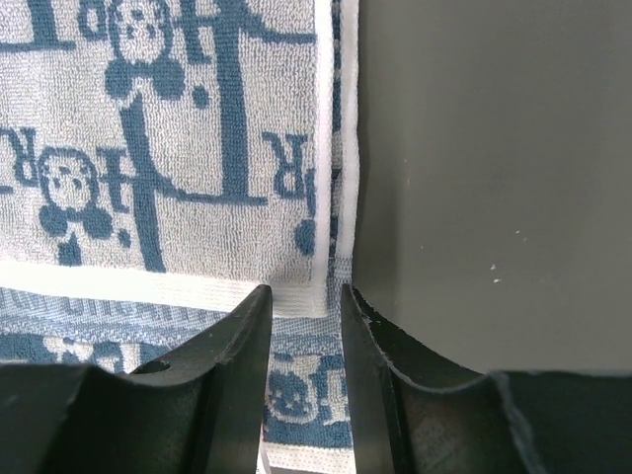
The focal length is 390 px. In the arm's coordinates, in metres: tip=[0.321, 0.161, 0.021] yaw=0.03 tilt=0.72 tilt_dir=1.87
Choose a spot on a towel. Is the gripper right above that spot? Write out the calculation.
Towel: at (179, 147)
Going straight down, the gripper lands at: (308, 289)
Error right in the image ≈ -0.050 m
Error up in the image ≈ 0.055 m
Image right, in the arm's axes = (cos(yaw), sin(yaw)) = (cos(0.03), sin(0.03)) = (1.000, 0.030)
Image up, in the arm's axes = (-sin(yaw), cos(yaw)) = (-0.030, 1.000)
Move = error right * image right + error up * image up = -0.050 * (1.000, 0.030) + 0.055 * (-0.030, 1.000) = (-0.052, 0.053) m
New position = tip + move = (0.321, 0.161) + (-0.052, 0.053) = (0.269, 0.214) m
Distance to move = sqrt((-0.052)^2 + 0.053^2) = 0.074 m
Lined up (within 0.02 m)? 0.074 >= 0.02, so no
